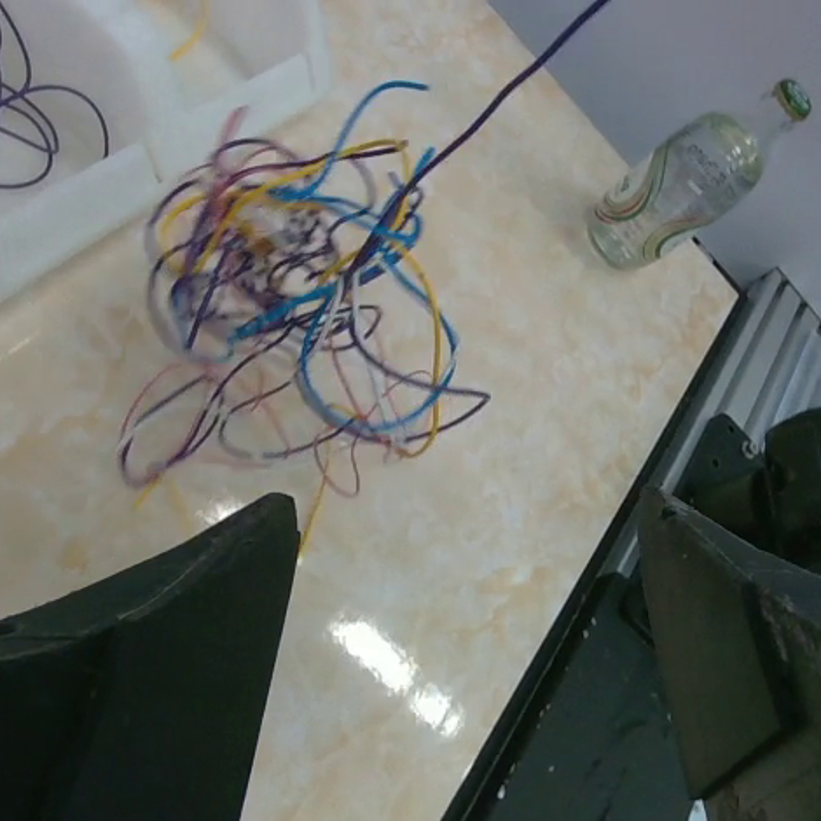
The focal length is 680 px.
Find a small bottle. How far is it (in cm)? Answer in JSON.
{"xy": [708, 165], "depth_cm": 44.7}
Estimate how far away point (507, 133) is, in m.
0.525
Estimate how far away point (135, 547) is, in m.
0.299
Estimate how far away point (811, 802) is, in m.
0.075
